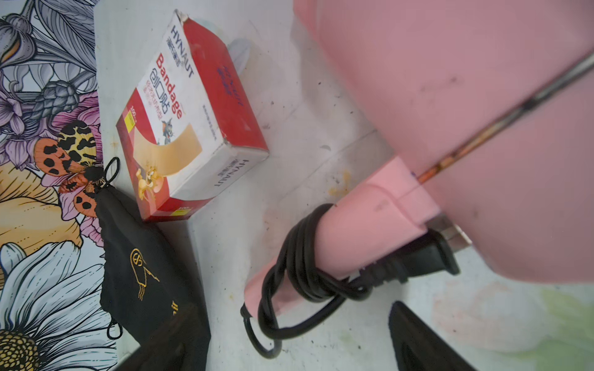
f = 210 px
estimated depth of point x=479, y=199 - 0.063 m.
farther target (point x=53, y=77, point x=202, y=40) - Point x=53, y=77.
range point x=53, y=77 to point x=159, y=99 - 0.312 m.
distance point x=479, y=199 to point x=193, y=133 - 0.160 m.
more distant: point x=417, y=236 or point x=159, y=99 - Point x=159, y=99.
measured depth of point x=193, y=133 - 0.150 m.
